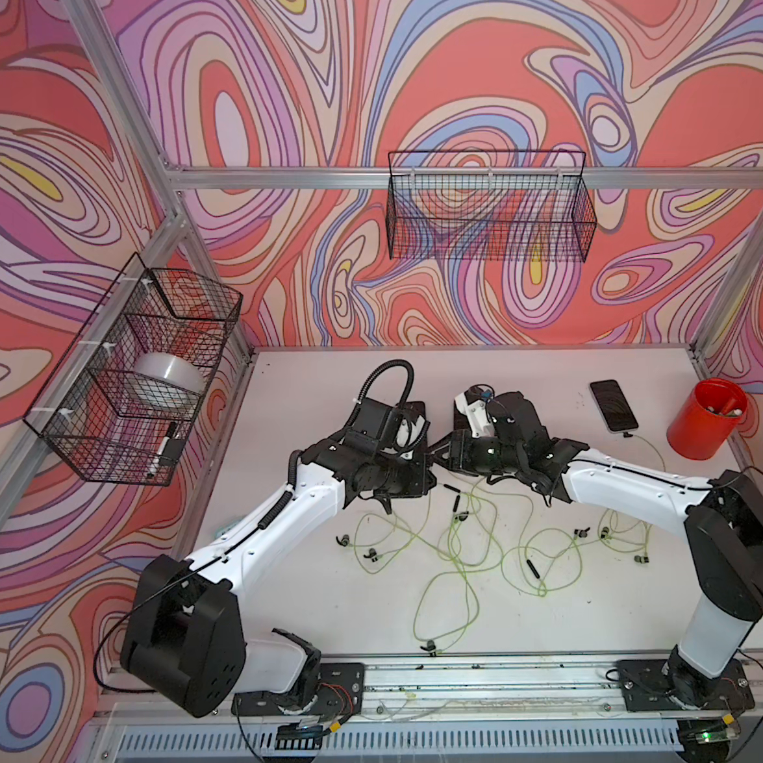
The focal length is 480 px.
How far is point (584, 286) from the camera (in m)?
1.14
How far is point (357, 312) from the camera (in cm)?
118.6
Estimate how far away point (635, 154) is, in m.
0.91
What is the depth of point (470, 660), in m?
0.79
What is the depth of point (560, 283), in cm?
112.9
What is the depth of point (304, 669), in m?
0.65
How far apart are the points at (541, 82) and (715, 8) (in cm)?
27.4
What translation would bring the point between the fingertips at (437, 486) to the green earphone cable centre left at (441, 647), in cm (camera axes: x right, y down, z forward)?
0.6, 26.4, -3.0
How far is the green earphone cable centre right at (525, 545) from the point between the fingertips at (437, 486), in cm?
21.8
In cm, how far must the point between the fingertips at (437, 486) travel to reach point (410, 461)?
10.2
